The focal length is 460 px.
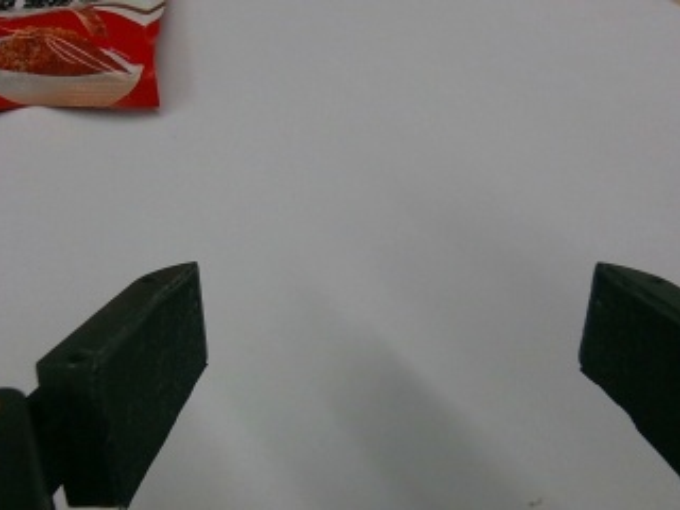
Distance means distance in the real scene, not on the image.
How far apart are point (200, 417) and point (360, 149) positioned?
131mm

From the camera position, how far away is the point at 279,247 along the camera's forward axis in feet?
0.58

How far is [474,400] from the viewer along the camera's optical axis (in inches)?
5.79

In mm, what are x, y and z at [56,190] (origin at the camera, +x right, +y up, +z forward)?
(-115, 26, 191)

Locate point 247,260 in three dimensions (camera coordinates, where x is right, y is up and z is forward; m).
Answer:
(-0.034, -0.002, 0.174)

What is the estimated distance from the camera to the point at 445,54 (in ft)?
0.85

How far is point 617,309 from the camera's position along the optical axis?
0.273 feet

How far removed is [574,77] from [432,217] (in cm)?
14.1

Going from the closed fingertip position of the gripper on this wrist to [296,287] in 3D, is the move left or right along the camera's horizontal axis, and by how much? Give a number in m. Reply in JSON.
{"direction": "left", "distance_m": 0.028}

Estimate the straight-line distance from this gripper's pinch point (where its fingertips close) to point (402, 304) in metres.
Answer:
0.06

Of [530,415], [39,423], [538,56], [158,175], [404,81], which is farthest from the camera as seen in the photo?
[538,56]

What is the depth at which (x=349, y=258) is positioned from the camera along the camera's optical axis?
6.95 inches

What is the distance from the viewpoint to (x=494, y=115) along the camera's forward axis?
9.07 inches

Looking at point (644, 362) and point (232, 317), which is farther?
point (232, 317)

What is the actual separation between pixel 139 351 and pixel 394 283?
0.11m

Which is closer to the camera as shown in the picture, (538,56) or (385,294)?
(385,294)

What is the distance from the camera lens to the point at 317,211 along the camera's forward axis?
18.9 cm

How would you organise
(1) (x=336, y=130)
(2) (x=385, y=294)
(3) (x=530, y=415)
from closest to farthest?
(3) (x=530, y=415) < (2) (x=385, y=294) < (1) (x=336, y=130)

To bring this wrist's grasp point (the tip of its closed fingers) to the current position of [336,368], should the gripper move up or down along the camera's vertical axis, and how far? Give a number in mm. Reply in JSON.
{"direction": "down", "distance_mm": 31}

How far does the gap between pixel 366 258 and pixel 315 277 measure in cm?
2.1

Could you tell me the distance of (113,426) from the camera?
0.07 metres

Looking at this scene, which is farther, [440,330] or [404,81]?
[404,81]

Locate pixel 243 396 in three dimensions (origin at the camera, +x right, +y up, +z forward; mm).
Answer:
(-30, -44, 145)

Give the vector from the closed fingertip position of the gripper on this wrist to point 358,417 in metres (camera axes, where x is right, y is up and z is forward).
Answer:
(-0.007, -0.044, 0.030)

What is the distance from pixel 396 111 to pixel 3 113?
18.3cm

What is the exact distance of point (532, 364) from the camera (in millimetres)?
155

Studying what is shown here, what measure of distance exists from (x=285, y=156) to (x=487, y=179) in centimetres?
9.1
